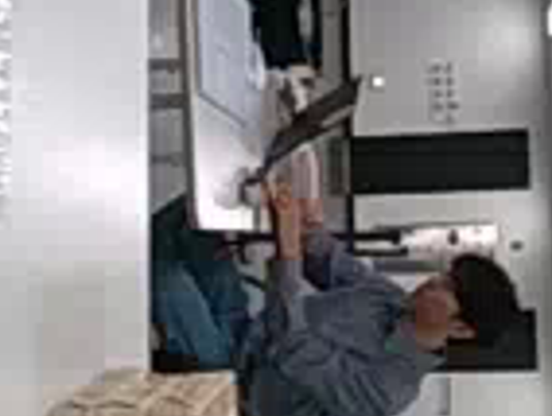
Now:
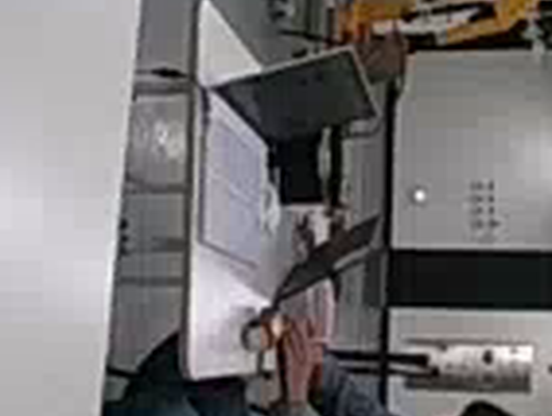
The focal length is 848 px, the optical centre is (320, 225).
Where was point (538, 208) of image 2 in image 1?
[496, 88]
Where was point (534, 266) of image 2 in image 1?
[494, 146]
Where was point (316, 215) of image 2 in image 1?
[295, 83]
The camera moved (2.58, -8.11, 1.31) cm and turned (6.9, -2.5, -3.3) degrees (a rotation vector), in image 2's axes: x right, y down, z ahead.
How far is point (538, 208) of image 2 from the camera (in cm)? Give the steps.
In image 1: (496, 88)
Lens distortion: small
With the camera's turn undone = (496, 88) rotated by (-6.9, 2.5, 3.3) degrees = (537, 202)
Disparity in y = 202 − 208 = -6 px, too small to triangulate
Depth by eye ≈ 885.0 cm
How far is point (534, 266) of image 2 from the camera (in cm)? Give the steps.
In image 1: (494, 146)
Lens distortion: small
With the camera's turn undone = (494, 146) rotated by (-6.9, 2.5, 3.3) degrees = (534, 259)
Disparity in y = 259 − 266 = -7 px, too small to triangulate
Depth by eye ≈ 886.7 cm
